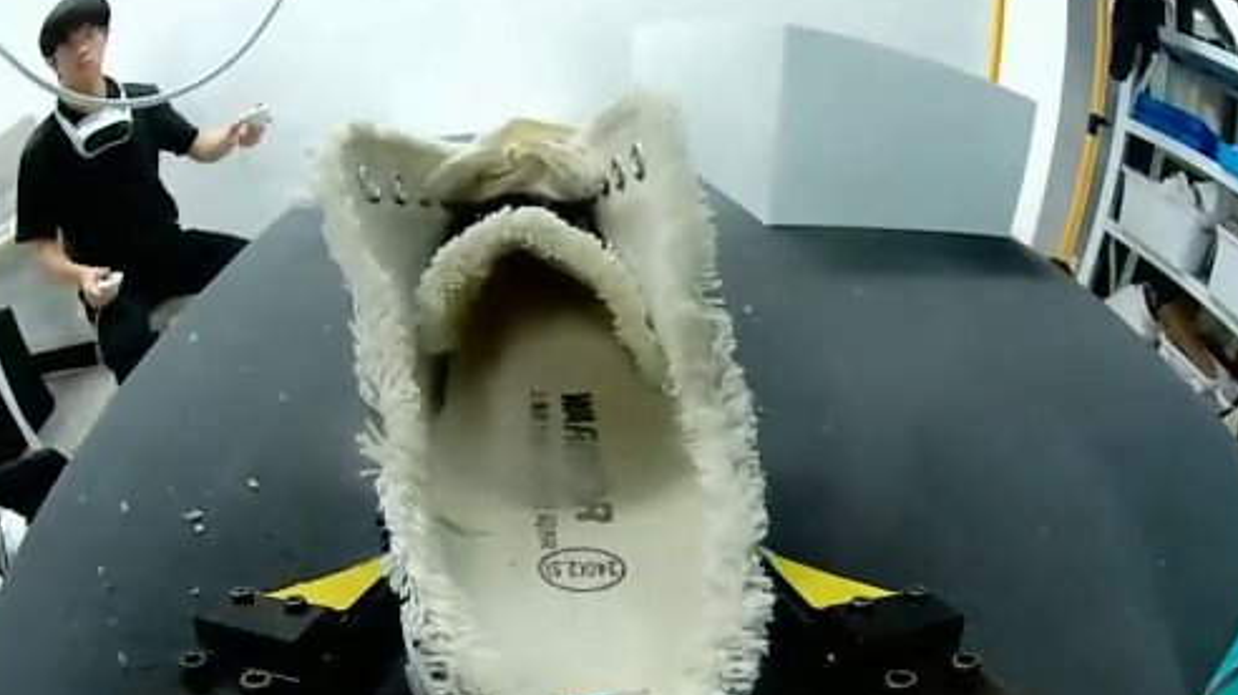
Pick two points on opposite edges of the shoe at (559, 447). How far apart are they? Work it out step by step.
True span ≈ 7.1 cm
Opposite edges: (378, 481), (754, 411)
Span in the image = √((754 - 378)² + (481 - 411)²) = 382 px
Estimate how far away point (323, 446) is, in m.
0.167
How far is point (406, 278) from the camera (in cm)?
12.6
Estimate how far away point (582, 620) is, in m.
0.092
